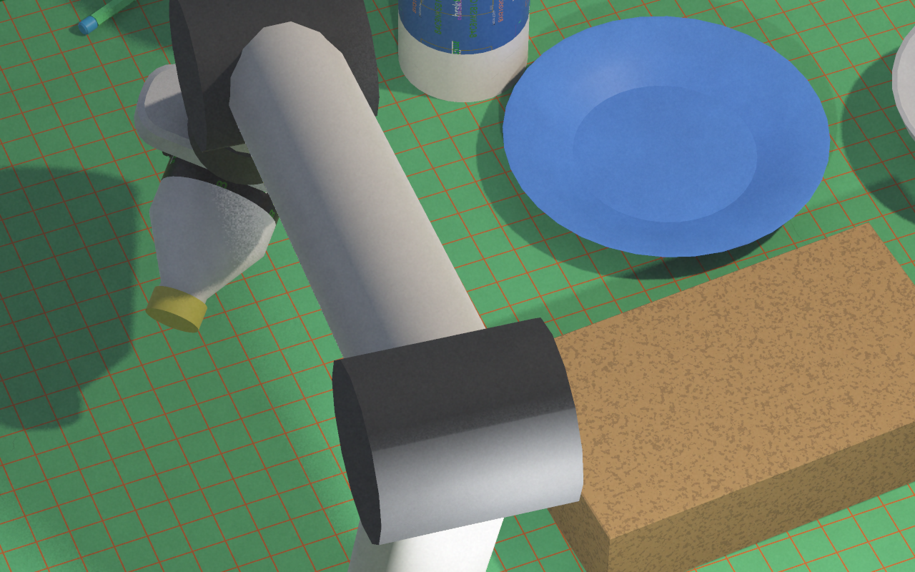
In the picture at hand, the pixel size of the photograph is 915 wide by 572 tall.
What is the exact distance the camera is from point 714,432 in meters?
2.078

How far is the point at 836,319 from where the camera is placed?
6.985 ft

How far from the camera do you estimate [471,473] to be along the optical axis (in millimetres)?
1585

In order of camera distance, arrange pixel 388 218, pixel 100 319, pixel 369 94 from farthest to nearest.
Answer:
pixel 100 319 > pixel 369 94 > pixel 388 218

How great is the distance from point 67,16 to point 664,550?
53.1 cm

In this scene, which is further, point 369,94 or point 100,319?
point 100,319

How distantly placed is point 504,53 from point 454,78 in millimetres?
32

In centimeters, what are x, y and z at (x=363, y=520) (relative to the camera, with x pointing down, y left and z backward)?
(9.6, 3.9, -163.0)

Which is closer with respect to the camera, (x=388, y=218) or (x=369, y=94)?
(x=388, y=218)

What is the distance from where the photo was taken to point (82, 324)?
2194mm

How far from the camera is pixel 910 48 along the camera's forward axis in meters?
2.279

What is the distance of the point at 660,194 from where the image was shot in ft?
7.402

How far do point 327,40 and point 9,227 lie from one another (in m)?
0.421

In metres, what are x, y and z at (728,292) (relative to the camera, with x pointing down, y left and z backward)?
(0.004, -0.146, -2.141)

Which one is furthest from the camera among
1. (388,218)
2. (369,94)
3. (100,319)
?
(100,319)

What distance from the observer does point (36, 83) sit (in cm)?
231.2

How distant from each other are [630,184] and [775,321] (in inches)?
6.66

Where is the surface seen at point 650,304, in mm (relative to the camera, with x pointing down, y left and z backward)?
(10, -104, -2135)

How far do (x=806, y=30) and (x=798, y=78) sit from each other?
0.062m

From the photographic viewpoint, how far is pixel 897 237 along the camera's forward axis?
2.243 metres

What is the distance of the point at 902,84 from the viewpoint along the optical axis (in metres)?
2.269

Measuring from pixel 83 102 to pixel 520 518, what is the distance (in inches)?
15.34
